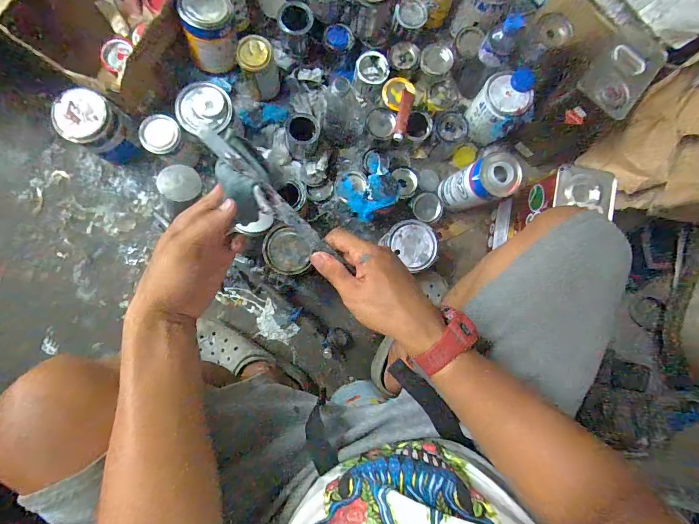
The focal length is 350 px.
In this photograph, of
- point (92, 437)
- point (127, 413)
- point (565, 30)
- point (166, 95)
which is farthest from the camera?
point (166, 95)

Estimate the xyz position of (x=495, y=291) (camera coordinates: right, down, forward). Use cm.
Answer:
(17.8, 3.6, 43.1)

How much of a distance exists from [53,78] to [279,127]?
19.09 inches

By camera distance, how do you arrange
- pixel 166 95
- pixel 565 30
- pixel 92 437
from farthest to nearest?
pixel 166 95, pixel 565 30, pixel 92 437

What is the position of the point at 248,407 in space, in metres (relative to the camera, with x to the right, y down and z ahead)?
(-0.119, 0.172, 0.417)

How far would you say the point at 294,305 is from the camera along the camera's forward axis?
0.785 m

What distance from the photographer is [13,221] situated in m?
0.759

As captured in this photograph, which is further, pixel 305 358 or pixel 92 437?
pixel 305 358

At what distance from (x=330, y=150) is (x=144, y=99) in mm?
381

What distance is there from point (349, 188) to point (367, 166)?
0.072 metres

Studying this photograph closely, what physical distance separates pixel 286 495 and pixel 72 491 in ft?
0.645

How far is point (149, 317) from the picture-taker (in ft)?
1.040

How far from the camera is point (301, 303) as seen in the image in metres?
0.782

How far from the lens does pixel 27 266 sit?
74.8 centimetres

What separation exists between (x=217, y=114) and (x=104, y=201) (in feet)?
1.105

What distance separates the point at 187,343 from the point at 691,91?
0.904 metres

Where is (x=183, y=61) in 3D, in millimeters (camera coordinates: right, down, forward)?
(-337, -409, 717)

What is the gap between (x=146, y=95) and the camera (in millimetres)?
697

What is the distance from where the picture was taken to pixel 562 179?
0.599 metres

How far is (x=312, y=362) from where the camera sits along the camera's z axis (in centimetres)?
77.6

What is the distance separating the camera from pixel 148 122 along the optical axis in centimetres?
66.1

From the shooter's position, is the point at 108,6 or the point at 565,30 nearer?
the point at 565,30
